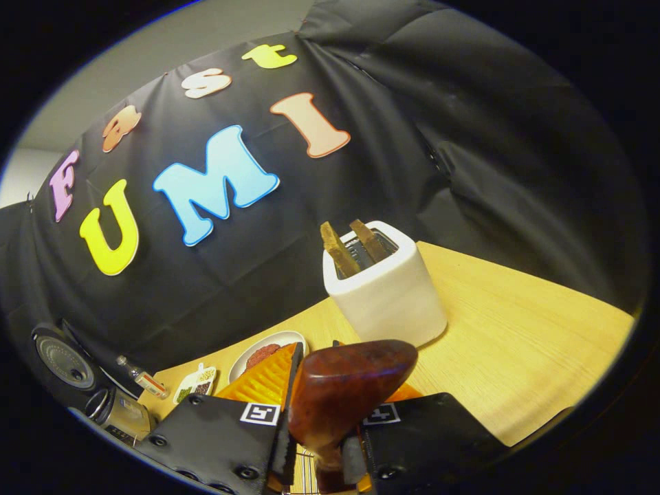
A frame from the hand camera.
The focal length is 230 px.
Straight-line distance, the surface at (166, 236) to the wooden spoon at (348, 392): 69.6 cm.
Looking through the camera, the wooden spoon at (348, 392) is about 5.2 cm away.
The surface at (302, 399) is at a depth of 5.4 cm.
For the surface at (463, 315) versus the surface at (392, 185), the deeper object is the surface at (392, 185).
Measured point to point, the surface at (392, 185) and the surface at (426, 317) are 54.6 cm apart.
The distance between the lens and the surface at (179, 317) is 55.3 cm.
